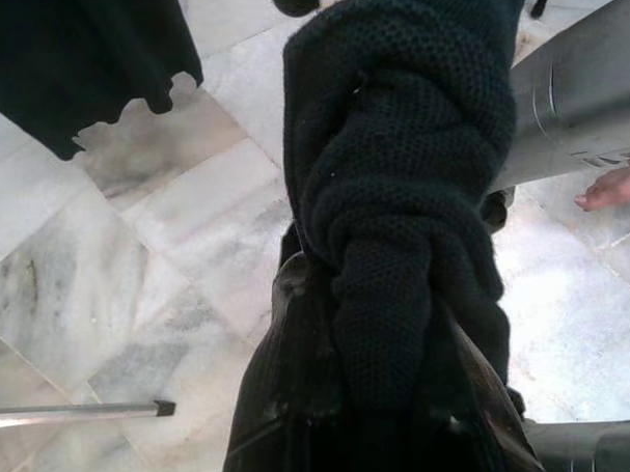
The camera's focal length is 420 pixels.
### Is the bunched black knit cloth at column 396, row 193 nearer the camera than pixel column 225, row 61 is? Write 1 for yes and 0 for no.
1

